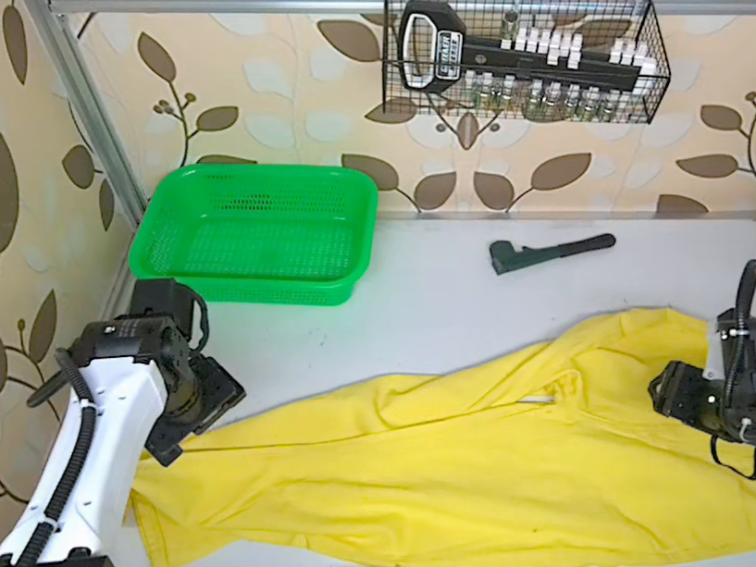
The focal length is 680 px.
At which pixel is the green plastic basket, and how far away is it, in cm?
(221, 234), 120.5 cm
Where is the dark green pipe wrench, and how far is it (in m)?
(504, 257), 1.156 m
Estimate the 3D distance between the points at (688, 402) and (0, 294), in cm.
85.9
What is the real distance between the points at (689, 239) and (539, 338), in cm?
36.3
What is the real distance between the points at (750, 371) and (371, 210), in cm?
64.5
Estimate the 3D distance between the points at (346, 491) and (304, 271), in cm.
40.3
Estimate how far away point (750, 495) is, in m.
0.875
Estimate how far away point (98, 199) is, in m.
1.146
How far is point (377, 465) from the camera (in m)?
0.938
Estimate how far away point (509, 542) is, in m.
0.866
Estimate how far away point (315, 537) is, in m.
0.866
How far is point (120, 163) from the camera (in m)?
1.156
